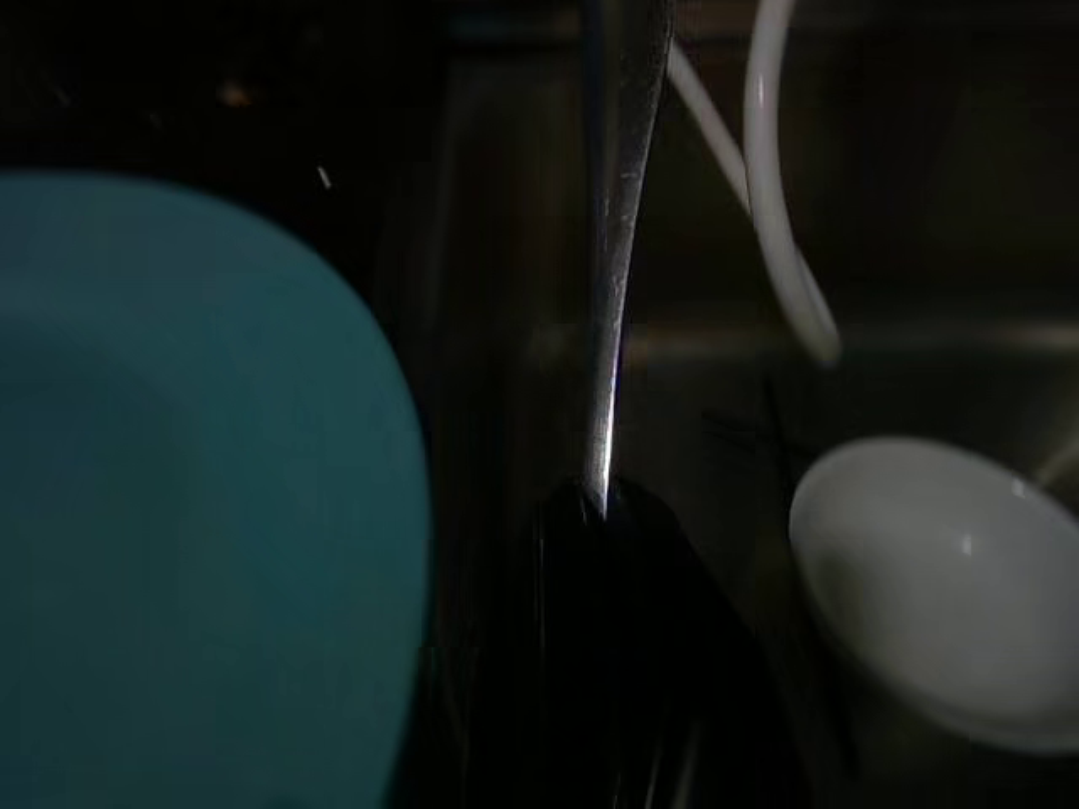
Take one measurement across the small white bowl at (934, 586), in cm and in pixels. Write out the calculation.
True size ≈ 13.9 cm
Endpoints: (934, 442), (934, 723)
Size in pixels = 723 − 442 = 281 px
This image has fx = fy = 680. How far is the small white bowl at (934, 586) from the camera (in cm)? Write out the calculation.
Depth = focal length × true size / size in pixels = 680 × 13.9 / 281 = 33.6 cm
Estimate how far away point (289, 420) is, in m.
0.125
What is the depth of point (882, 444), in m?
0.353
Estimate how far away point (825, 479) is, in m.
0.341
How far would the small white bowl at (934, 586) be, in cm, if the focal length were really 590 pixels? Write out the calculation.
Depth = focal length × true size / size in pixels = 590 × 13.9 / 281 = 29.2 cm
